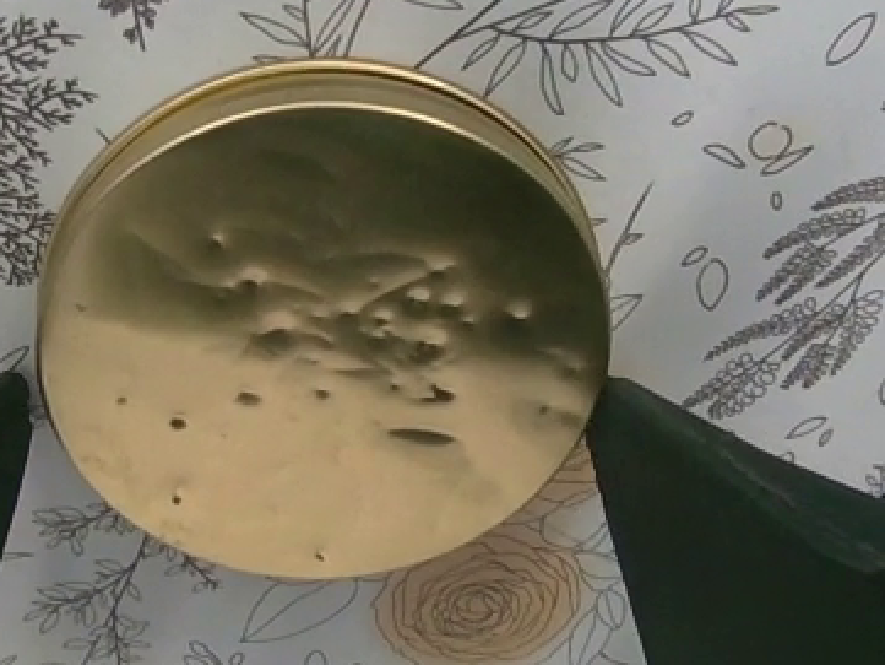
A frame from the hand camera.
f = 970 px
Tell me how far into the scene the round gold lid sits, measured from the camera. Give it in centimeters. Roughly is fine.
13
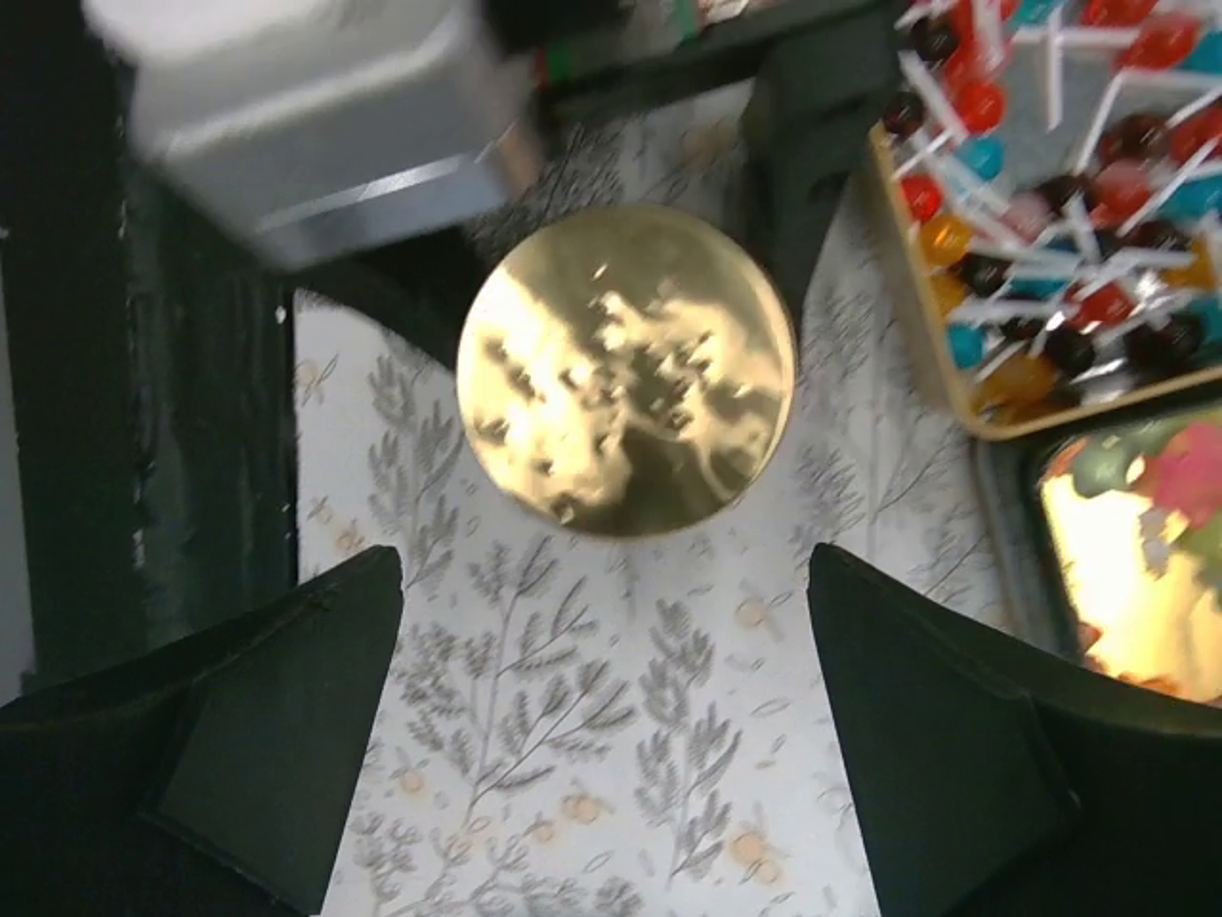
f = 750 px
Tell me how far into the scene the round gold lid sits, measured from the camera. Give it in centimeters. Roughly is fine.
18
